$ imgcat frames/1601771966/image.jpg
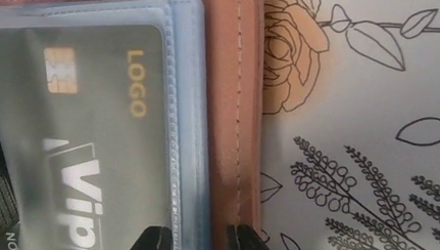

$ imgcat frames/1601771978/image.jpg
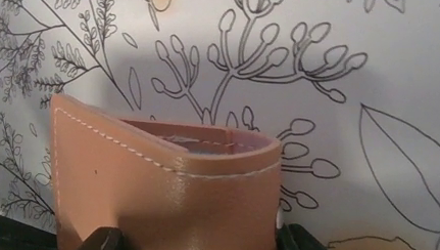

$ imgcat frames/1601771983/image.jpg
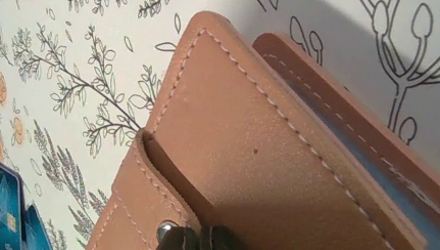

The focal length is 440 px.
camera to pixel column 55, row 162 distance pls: Approximately 18.6 centimetres.
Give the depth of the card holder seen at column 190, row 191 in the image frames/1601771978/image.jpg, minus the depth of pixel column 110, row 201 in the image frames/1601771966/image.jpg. -3.3 centimetres.
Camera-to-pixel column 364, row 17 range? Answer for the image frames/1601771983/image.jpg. Approximately 8.1 centimetres.
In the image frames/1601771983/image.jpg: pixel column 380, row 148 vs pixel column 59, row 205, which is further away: Pixel column 59, row 205.
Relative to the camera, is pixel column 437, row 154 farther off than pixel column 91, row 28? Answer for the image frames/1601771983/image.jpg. No.
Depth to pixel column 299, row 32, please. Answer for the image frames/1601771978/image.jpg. Approximately 9.0 centimetres.
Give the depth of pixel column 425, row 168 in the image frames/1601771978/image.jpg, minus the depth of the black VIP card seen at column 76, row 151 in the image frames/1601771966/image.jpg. -2.8 centimetres.
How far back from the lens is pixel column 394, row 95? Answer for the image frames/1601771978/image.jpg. Approximately 8.1 centimetres.
